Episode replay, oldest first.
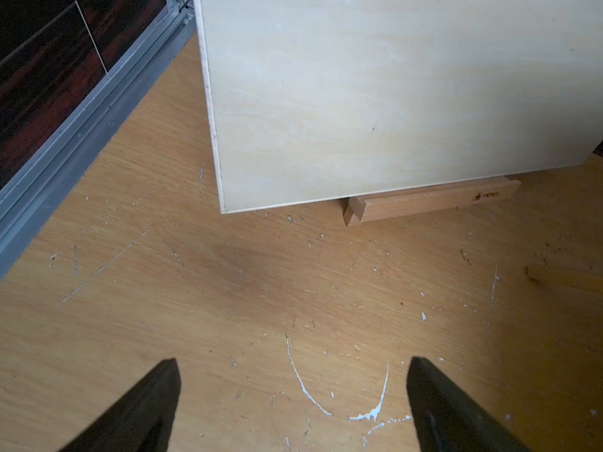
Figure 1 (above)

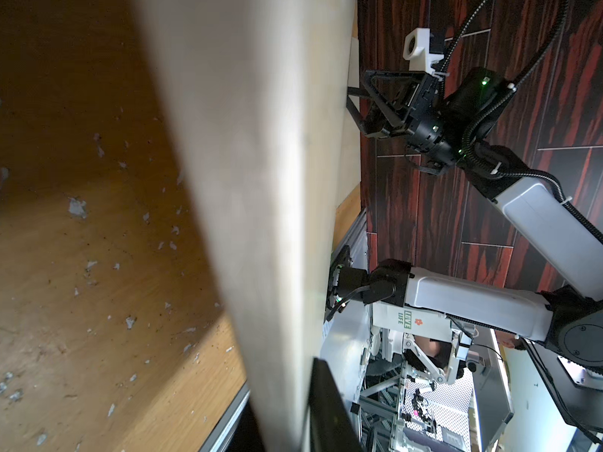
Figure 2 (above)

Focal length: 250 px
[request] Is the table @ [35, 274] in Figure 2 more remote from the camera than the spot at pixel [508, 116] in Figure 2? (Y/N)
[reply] N.
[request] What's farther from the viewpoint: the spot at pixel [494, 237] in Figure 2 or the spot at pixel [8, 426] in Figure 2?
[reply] The spot at pixel [494, 237] in Figure 2.
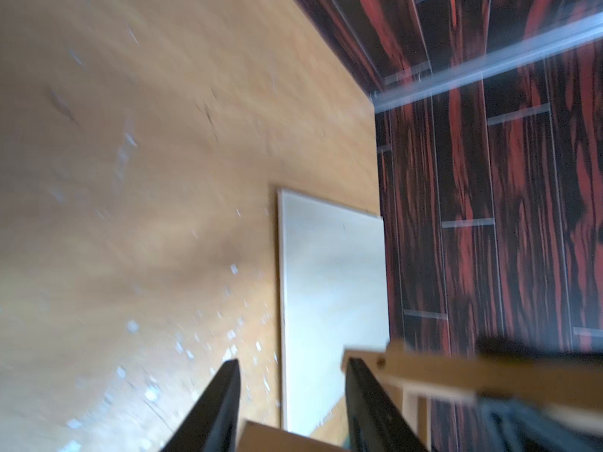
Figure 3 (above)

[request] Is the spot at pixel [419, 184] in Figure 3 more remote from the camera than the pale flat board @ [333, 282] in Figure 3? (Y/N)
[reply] Y.
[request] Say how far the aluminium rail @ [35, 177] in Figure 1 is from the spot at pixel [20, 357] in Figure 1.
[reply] About 7.3 inches.
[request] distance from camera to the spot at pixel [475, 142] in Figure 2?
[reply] About 15.4 inches.
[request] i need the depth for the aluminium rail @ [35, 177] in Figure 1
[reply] About 10.2 inches.
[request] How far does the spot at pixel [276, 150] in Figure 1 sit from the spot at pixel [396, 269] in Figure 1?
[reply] About 7.2 inches.
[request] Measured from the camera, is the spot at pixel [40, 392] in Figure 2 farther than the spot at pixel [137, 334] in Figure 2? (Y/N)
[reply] N.
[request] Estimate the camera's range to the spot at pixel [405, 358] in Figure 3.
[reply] About 7.0 inches.
